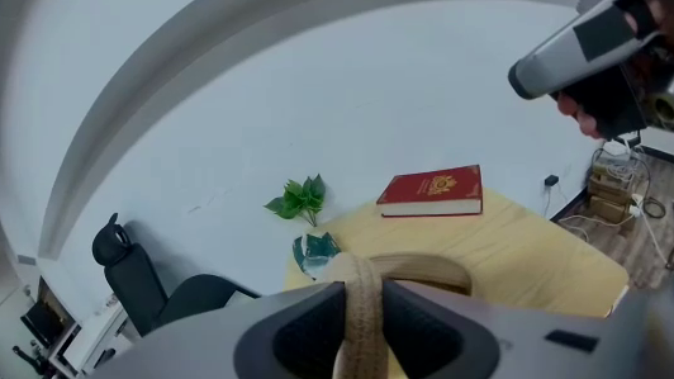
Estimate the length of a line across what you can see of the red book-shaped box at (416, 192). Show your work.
Physical size ≈ 27.4 cm
Endpoints: (381, 194), (480, 189)
Apparent size = √((480 − 381)² + (194 − 189)²) = 99 px
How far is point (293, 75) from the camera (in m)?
0.510
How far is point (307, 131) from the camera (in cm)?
57.4
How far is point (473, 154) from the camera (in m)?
0.699
